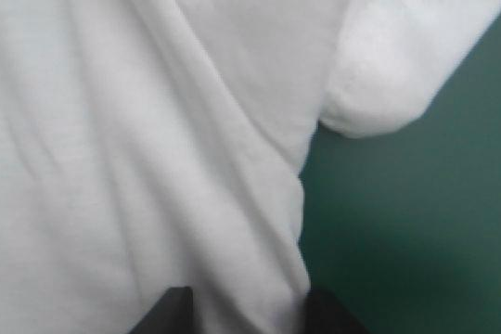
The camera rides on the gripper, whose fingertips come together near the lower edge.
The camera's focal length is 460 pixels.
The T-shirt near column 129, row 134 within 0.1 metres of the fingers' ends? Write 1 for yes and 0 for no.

1

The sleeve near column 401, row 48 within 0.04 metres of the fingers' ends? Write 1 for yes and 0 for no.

0

